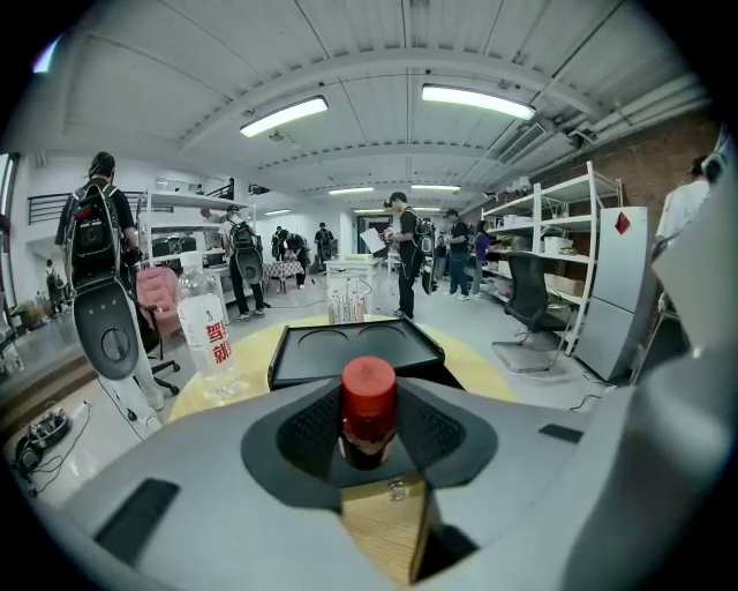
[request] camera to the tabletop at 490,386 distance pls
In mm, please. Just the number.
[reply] 254
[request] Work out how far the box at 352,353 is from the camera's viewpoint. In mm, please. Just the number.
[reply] 249
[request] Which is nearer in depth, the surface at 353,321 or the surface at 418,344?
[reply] surface at 418,344
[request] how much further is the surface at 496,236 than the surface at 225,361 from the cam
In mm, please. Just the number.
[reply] 3141
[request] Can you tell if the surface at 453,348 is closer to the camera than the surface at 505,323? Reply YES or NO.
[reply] YES
